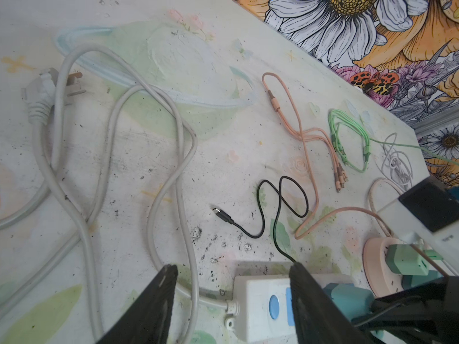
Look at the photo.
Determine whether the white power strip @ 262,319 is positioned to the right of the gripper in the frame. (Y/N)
Y.
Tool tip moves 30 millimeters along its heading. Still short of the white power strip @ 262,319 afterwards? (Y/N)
Y.
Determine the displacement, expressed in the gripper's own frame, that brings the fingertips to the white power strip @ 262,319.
Right 31 millimeters / down 130 millimeters / forward 48 millimeters.
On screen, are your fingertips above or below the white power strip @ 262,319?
Above.
